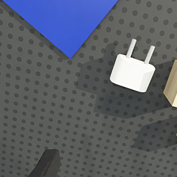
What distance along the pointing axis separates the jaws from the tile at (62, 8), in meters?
I'd say 0.091 m.
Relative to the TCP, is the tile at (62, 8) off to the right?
no
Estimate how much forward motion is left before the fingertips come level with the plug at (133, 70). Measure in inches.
3.0 in ahead.
